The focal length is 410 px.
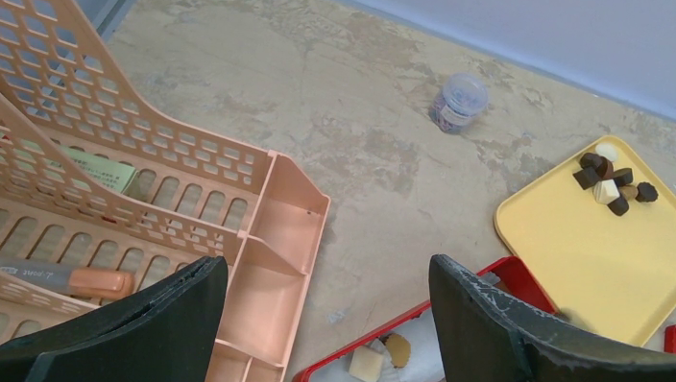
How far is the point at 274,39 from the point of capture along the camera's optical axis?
548 millimetres

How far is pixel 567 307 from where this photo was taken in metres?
0.463

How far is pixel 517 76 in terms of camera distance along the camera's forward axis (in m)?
0.641

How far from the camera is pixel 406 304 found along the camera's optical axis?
42.1cm

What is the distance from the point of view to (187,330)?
11.0 cm

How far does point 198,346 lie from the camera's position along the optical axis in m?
0.118

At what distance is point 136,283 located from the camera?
365mm

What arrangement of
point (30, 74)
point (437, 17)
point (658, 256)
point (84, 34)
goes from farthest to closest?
1. point (437, 17)
2. point (658, 256)
3. point (30, 74)
4. point (84, 34)

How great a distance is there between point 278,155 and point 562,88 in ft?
1.711

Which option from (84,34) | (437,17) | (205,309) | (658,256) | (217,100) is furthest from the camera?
(437,17)

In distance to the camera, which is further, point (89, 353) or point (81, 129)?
point (81, 129)

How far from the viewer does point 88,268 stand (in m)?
0.348

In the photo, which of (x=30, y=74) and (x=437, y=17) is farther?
(x=437, y=17)

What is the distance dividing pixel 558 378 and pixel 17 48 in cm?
39.6

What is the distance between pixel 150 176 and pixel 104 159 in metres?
0.065

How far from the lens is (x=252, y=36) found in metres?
0.541

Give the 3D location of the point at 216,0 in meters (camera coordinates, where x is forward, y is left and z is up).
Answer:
(0.556, 0.163, 0.255)

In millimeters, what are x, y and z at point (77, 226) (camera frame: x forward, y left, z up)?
(374, 235, -32)

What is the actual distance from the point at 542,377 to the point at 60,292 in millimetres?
380

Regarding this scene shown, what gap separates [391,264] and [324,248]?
0.074 meters

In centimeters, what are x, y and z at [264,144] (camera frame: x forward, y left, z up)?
(46.9, 8.3, 5.2)

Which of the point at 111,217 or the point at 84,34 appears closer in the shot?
the point at 84,34

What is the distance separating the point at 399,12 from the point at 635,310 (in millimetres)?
523
